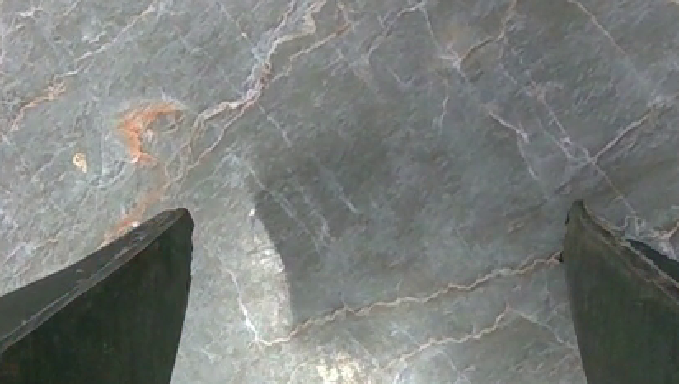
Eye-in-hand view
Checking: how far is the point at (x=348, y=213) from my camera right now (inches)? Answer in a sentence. The distance from the camera to the point at (x=348, y=213) comes out to 6.6 in.
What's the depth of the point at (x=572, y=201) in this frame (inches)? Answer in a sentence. The point at (x=572, y=201) sits 5.9 in from the camera.
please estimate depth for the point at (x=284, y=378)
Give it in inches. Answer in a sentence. The camera is separated from the point at (x=284, y=378) by 7.0 in.
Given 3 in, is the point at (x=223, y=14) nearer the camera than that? Nope
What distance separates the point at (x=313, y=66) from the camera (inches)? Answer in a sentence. The range from the camera to the point at (x=313, y=66) is 6.5 in.
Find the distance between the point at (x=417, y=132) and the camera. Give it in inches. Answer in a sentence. From the viewpoint of this photo, the point at (x=417, y=132) is 6.3 in away.
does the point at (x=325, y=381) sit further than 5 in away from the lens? Yep
